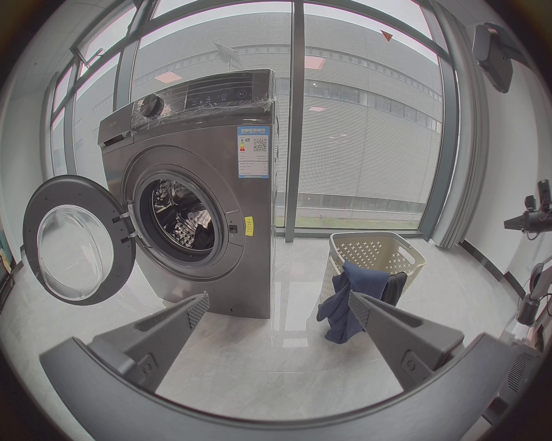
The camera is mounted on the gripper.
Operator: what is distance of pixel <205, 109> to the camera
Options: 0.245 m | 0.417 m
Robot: 0.245 m
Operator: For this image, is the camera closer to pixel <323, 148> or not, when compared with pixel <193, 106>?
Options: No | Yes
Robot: No
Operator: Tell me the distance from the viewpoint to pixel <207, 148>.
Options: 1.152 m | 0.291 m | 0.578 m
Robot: 0.291 m
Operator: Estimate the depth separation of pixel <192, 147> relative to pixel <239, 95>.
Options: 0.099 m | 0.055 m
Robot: 0.055 m
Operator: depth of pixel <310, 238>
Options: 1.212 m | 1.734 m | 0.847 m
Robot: 1.212 m
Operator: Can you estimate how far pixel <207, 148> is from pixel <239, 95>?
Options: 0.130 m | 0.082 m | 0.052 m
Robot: 0.130 m
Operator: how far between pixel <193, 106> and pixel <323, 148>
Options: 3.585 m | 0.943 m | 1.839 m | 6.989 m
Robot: 0.943 m
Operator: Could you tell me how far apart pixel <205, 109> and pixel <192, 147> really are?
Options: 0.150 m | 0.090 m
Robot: 0.090 m
